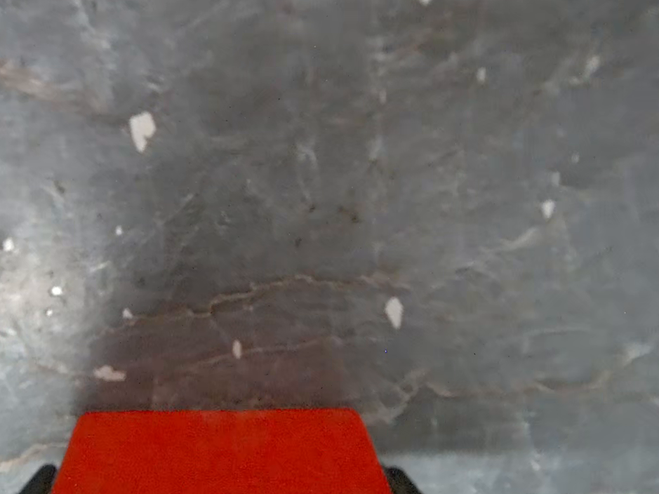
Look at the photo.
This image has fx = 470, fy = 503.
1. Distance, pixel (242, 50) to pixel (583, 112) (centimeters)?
6.1 cm
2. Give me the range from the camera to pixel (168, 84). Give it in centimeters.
7.4 cm
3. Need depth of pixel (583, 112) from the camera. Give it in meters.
0.092 m
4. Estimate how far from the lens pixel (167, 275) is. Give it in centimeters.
8.6 cm
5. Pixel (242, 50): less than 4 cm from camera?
nope
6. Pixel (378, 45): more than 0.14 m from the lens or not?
nope
